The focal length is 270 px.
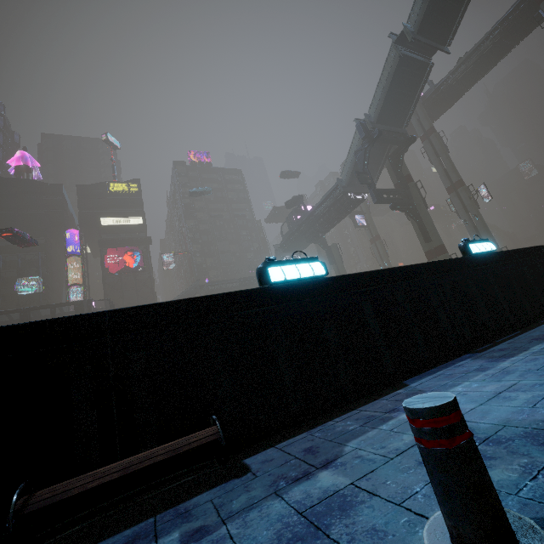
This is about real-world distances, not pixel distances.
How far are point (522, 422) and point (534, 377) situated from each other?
1303mm

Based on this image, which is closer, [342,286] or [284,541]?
[284,541]

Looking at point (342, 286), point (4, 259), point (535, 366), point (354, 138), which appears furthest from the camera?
point (4, 259)

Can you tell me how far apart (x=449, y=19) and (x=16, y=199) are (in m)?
68.5

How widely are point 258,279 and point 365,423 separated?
8.10 ft

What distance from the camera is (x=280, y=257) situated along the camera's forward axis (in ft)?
163

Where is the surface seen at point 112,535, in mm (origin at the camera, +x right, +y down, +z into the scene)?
(-1231, 2039, 2102)

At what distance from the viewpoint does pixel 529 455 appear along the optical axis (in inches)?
66.2

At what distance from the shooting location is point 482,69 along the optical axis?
36531 millimetres

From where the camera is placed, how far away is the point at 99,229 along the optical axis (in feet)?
180

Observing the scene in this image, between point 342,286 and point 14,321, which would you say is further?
point 14,321

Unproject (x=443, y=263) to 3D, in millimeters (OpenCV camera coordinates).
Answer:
(4007, -189, 6363)

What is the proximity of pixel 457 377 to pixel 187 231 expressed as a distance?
6111 cm

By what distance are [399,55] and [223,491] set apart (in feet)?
107

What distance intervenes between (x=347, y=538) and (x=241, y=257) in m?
64.0

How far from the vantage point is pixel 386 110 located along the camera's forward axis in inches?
1095

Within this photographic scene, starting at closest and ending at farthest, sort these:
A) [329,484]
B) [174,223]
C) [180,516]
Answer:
[329,484] → [180,516] → [174,223]

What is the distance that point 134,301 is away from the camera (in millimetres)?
52594

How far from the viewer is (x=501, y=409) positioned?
7.99 ft

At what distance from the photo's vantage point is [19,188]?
167 ft

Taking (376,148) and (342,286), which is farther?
(376,148)

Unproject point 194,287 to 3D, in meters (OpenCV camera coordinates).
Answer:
(-13.53, 2.74, 47.31)

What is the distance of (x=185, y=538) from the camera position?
181cm
